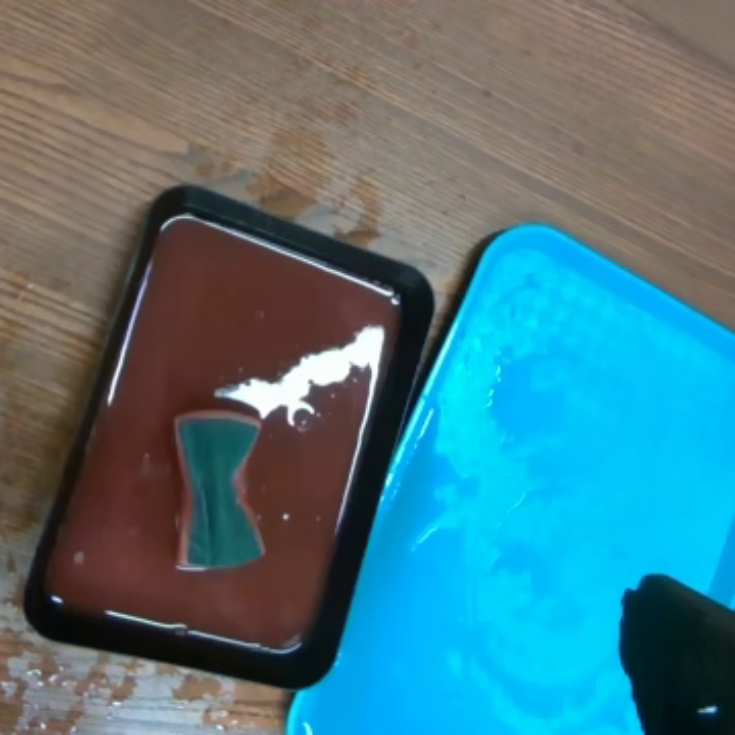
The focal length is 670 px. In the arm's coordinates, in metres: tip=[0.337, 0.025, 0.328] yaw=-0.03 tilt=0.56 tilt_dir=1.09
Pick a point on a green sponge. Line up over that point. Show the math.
Green sponge: pixel (213, 431)
Where the gripper would land: (166, 442)
Offset right in the picture: about 0.029 m
Offset up in the picture: about 0.006 m
Picture right, in the arm's axes = (cos(yaw), sin(yaw)) = (cos(-0.03), sin(-0.03)) = (1.000, -0.030)
Picture up, in the arm's axes = (-sin(yaw), cos(yaw)) = (0.030, 1.000)
Move = offset right * picture right + offset up * picture up = 0.029 * (1.000, -0.030) + 0.006 * (0.030, 1.000) = (0.029, 0.005) m
New position = tip + move = (0.337, 0.025) + (0.029, 0.005) = (0.366, 0.030) m
Length of the move = sqrt(0.029^2 + 0.005^2) = 0.029 m
Lined up already (within 0.02 m)? 0.029 >= 0.02, so no
